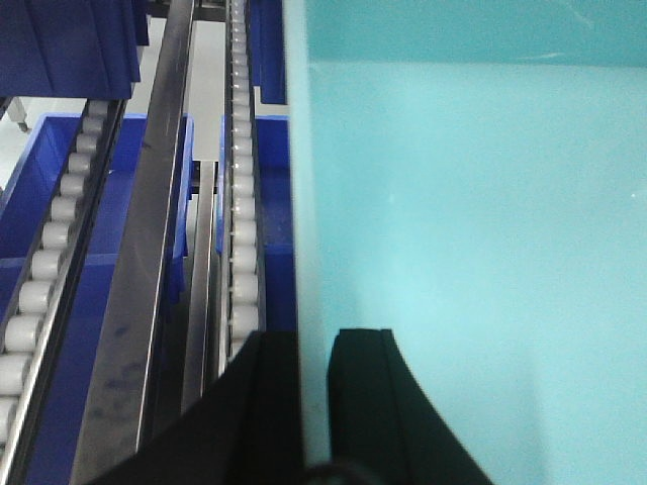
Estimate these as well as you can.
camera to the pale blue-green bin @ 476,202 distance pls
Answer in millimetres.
211mm
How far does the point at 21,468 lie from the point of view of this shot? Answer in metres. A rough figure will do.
0.31m
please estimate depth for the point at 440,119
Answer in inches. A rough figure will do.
9in
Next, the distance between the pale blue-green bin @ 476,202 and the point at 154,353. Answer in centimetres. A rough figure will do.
25cm
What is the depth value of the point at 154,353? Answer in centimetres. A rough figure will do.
35cm
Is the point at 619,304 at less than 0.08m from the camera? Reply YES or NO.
NO
